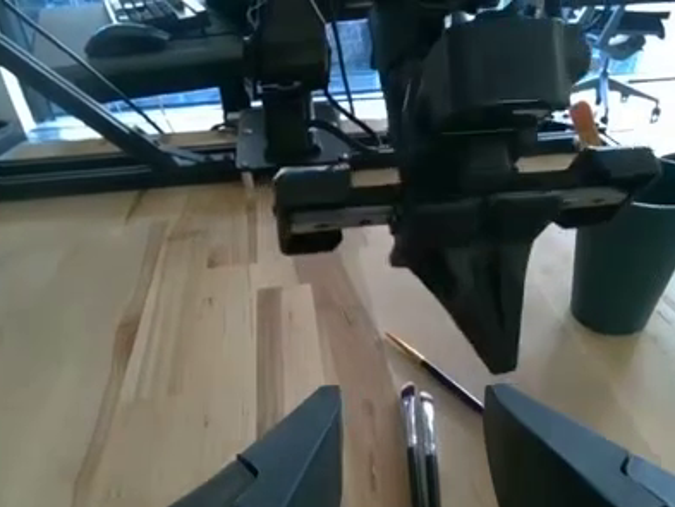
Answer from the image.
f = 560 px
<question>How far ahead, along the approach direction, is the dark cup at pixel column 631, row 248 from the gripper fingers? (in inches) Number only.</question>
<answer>9.6</answer>
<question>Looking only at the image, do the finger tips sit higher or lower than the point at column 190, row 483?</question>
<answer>higher</answer>
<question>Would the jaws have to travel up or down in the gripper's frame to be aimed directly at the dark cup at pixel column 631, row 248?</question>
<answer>down</answer>
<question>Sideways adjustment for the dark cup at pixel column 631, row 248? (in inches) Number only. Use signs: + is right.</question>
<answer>6.0</answer>
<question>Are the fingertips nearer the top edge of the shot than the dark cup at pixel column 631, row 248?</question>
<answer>no</answer>
